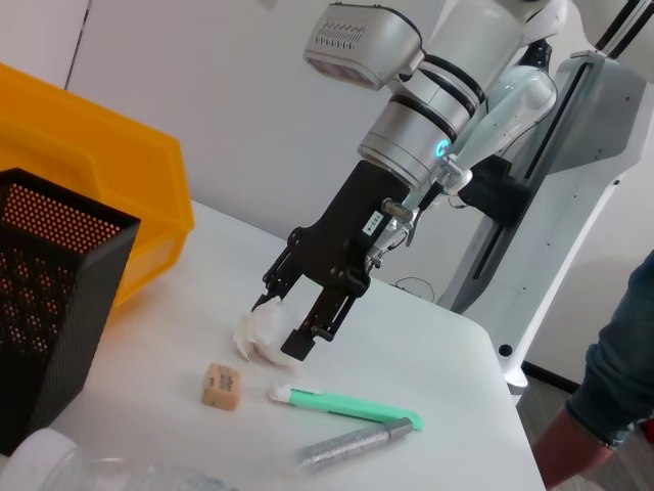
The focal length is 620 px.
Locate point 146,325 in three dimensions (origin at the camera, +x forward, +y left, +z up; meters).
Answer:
(0.460, 0.128, -0.057)

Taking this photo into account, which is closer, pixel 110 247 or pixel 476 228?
pixel 110 247

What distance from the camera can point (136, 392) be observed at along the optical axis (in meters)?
0.383

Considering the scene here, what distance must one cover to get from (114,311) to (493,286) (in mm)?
1702

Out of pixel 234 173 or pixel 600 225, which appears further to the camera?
pixel 600 225

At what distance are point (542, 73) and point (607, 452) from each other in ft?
3.376

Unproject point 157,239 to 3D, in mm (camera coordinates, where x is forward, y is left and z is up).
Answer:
(455, 118, 6)

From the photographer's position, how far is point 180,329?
1.552 ft

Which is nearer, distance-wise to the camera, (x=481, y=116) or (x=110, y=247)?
(x=110, y=247)

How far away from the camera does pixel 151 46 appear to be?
76.9cm

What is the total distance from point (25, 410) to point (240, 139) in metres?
0.548

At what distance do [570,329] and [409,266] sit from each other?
1.040m

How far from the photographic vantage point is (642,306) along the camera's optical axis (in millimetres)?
1318

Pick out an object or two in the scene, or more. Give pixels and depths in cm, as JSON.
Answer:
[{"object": "paper ball", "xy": [261, 329], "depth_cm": 45.9}]

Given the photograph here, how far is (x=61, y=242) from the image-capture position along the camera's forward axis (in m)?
0.336

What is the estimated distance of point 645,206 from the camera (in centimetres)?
270.5

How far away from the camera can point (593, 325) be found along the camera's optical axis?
2.887 meters

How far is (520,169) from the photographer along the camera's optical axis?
1961mm
